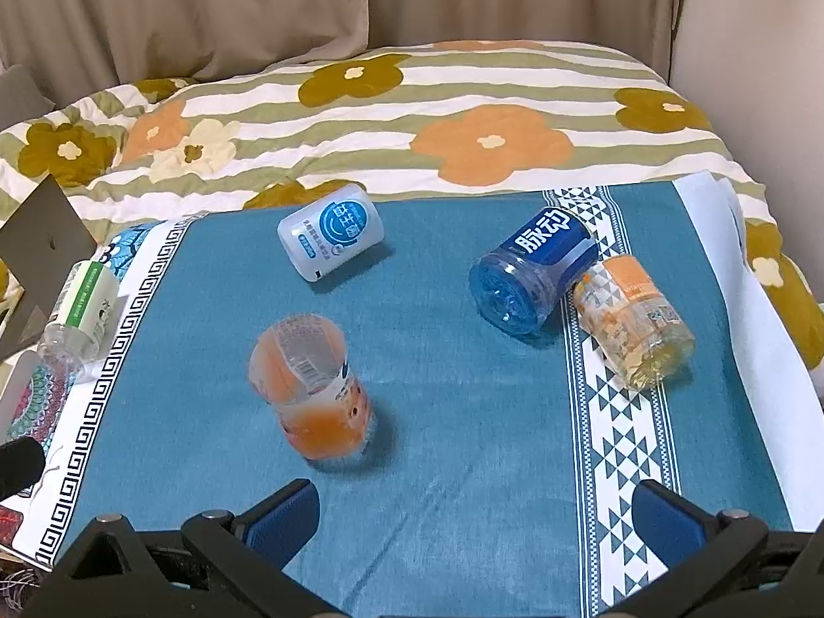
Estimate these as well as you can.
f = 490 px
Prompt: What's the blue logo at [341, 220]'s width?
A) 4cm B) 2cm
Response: A

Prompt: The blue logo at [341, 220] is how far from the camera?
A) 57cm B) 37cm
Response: B

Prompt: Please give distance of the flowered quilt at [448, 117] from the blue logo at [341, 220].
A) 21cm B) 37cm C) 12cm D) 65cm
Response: D

